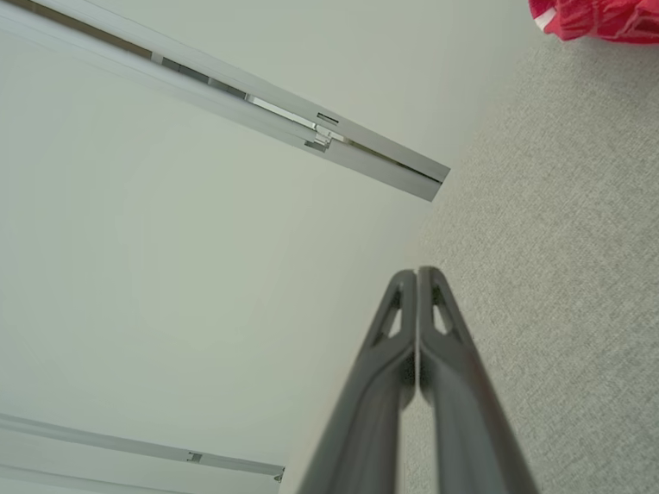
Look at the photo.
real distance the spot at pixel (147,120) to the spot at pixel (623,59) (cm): 70.9
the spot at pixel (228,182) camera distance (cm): 79.8
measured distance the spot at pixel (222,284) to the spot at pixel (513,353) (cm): 77.7
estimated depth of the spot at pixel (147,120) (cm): 74.8
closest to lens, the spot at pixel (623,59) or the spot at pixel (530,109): spot at pixel (623,59)
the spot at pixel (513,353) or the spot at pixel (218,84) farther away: spot at pixel (218,84)
